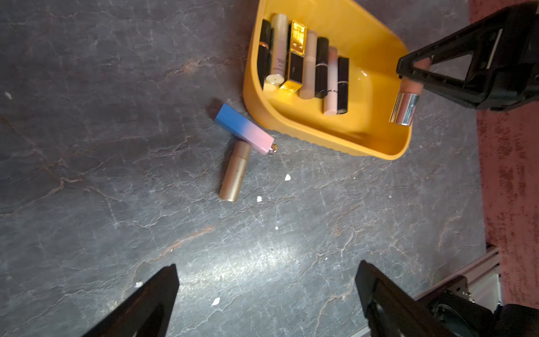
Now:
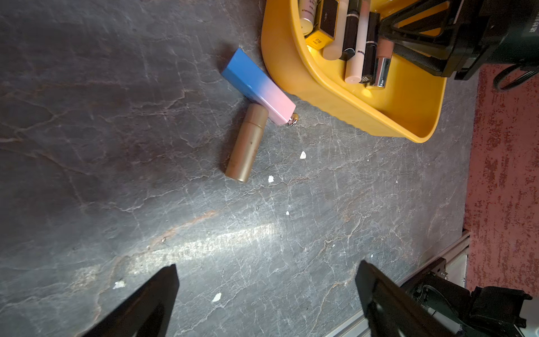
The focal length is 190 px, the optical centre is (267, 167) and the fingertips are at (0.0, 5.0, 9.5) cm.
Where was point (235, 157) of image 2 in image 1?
[225, 183]
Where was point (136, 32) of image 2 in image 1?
[153, 102]
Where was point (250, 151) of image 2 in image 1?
[237, 177]
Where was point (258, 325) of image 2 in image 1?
[255, 331]
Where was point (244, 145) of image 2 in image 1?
[232, 173]
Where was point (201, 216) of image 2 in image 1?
[201, 231]
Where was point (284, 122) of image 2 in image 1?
[265, 152]
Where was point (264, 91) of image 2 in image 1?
[245, 131]
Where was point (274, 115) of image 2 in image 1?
[256, 147]
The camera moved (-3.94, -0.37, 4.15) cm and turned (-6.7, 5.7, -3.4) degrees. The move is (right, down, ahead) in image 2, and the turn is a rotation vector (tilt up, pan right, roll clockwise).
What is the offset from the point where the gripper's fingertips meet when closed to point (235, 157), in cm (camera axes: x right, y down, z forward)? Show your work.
Match in image 1: (225, 183)
Lens distortion: small
Corrected for the turn = (225, 183) rotated by (6.7, -5.7, 3.4) degrees = (205, 158)
Parallax in x = 205 - 235 = -30 px
Pixels from centre = 205 - 267 = -62 px
Depth = (focal length * move right - pixels from centre * move ahead) / parallax = (190 * (-3.94) - (-62) * 4.15) / (-30) = (-748.6 - (-257.3)) / (-30) = -491.3 / (-30) = 16.4 cm
Right of the camera: about -2.8 cm
Down from the camera: about -0.7 cm
Offset = (right, down, depth) - fingertips = (-2.8, -0.7, 16.4) - (0.0, 5.0, 9.5) = (-2.8, -5.7, 6.9) cm
Is that point where the fingertips would close? no
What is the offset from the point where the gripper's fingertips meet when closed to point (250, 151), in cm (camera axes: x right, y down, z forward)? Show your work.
Match in image 1: (237, 177)
Lens distortion: small
Corrected for the turn = (237, 177) rotated by (6.7, -5.7, 3.4) degrees = (217, 152)
Parallax in x = 217 - 250 = -33 px
Pixels from centre = 217 - 267 = -50 px
Depth = (focal length * move right - pixels from centre * move ahead) / parallax = (190 * (-3.94) - (-50) * 4.15) / (-33) = (-748.6 - (-207.5)) / (-33) = -541.1 / (-33) = 16.4 cm
Right of the camera: about -1.4 cm
Down from the camera: about -1.2 cm
Offset = (right, down, depth) - fingertips = (-1.4, -1.2, 16.4) - (0.0, 5.0, 9.5) = (-1.4, -6.2, 6.9) cm
Is that point where the fingertips would close? no
